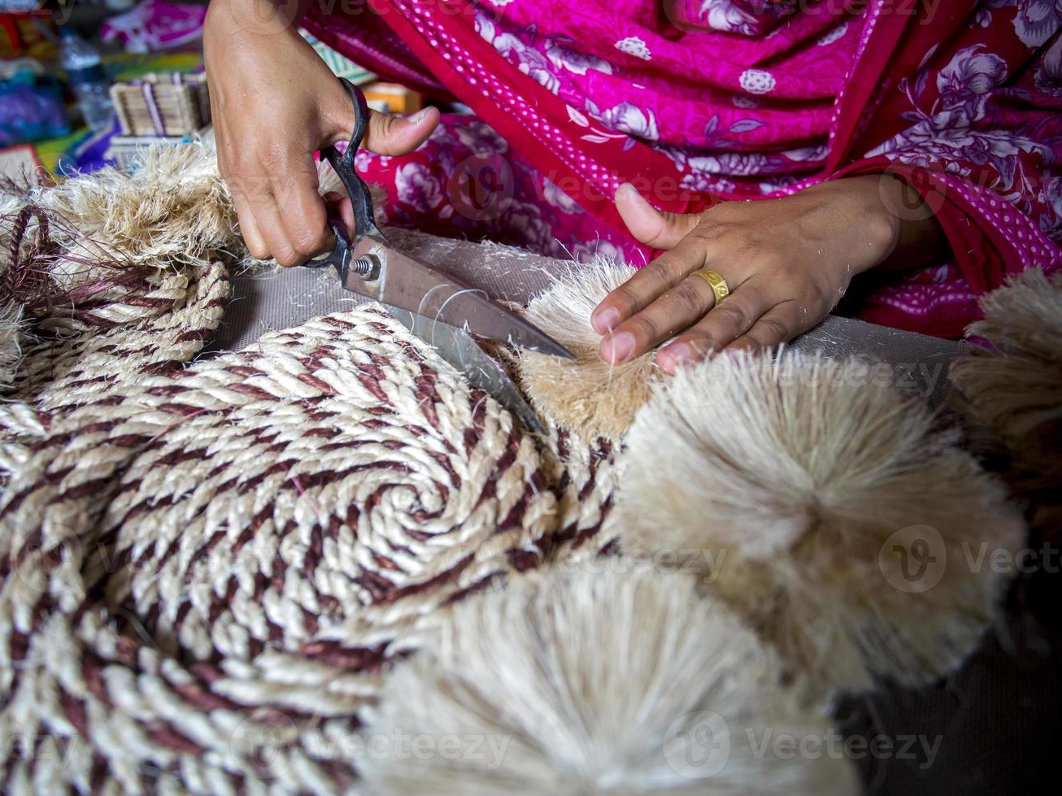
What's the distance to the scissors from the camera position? Depth: 39.1 centimeters.
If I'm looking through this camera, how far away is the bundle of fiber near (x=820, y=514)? Around 28.9 centimeters.
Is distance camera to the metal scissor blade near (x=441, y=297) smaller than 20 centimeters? Nope.
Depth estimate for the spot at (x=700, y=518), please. 28.8 centimeters from the camera.
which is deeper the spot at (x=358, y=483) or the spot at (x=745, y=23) I think the spot at (x=745, y=23).
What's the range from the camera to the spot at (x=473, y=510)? Roughly 33.2 centimeters from the viewpoint.
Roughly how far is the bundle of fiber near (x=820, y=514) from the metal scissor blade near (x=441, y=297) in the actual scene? 19.9 centimeters or so.
